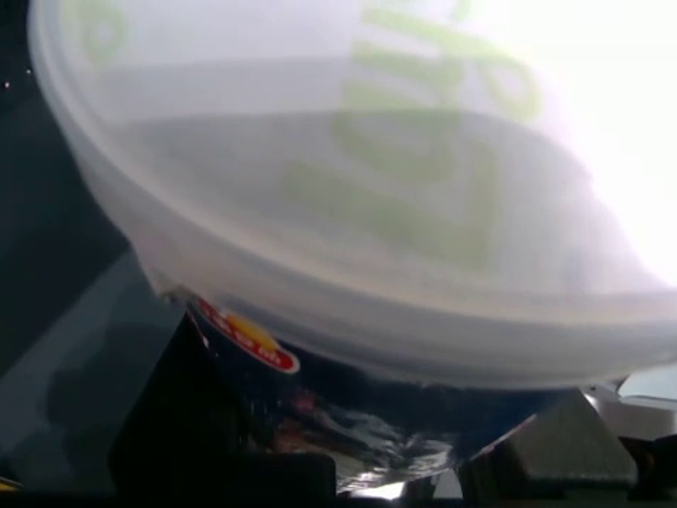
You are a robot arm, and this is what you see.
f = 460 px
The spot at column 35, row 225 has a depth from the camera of 0.287 m.
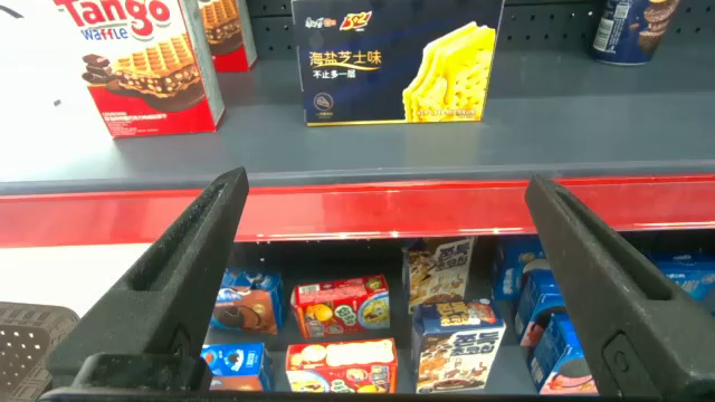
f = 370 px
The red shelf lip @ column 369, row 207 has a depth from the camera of 0.271 m.
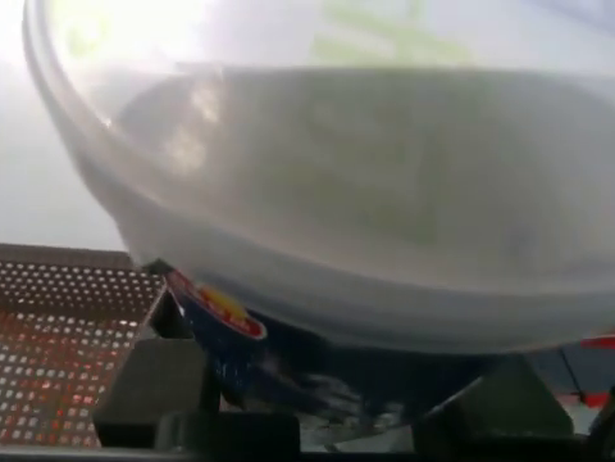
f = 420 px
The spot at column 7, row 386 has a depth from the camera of 0.379 m.
